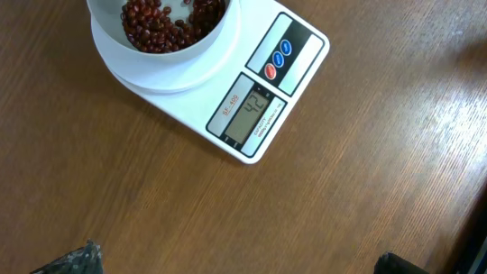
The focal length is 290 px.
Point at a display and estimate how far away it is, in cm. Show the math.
Pixel: (254, 105)
Opposite edges: (233, 138), (261, 95)
Size in pixels = √((261 - 233)² + (138 - 95)²) = 51 px
True size ≈ 5.1 cm
Depth = focal length · true size / size in pixels = 290 · 5.1 / 51 = 29.0 cm
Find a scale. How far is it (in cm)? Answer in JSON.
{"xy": [228, 91], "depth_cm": 28.8}
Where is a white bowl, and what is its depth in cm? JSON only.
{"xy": [108, 13], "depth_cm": 25.8}
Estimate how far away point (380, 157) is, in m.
0.304
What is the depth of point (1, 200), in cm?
31.1
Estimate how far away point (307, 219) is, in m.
0.302
